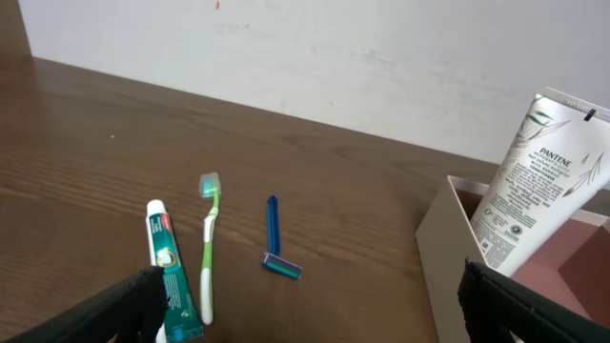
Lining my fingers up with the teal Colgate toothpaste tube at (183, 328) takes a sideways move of 9.3 cm to the left.
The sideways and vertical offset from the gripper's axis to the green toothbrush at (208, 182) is 11.9 cm to the left and 10.2 cm down.
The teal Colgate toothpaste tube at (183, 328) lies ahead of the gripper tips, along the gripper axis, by 8.4 cm.
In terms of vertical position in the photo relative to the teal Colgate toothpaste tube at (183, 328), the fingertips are further up.
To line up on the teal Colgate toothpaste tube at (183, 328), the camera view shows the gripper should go down.
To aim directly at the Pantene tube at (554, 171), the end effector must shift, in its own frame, down.
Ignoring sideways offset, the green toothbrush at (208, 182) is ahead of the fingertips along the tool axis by 25.5 cm.
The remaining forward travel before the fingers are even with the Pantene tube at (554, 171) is 13.5 cm.
